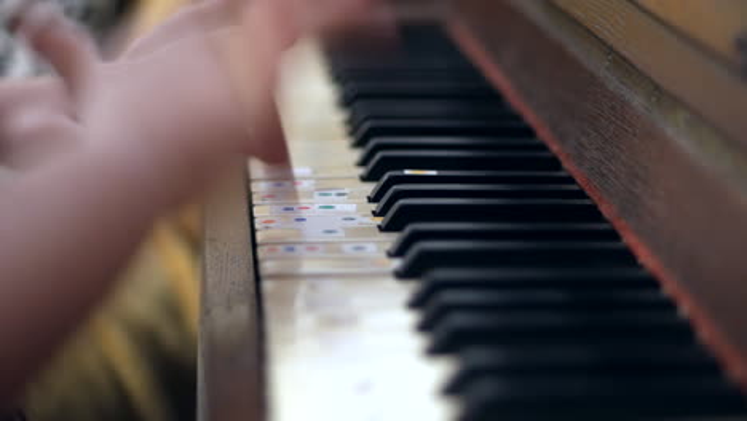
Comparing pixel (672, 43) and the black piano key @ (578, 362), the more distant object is pixel (672, 43).
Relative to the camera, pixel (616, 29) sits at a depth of 640 mm.
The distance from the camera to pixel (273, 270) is 581 mm.
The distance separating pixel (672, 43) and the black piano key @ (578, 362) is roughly 156 mm.
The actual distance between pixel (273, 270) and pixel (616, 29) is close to 194 mm.
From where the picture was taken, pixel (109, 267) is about 578 mm away.
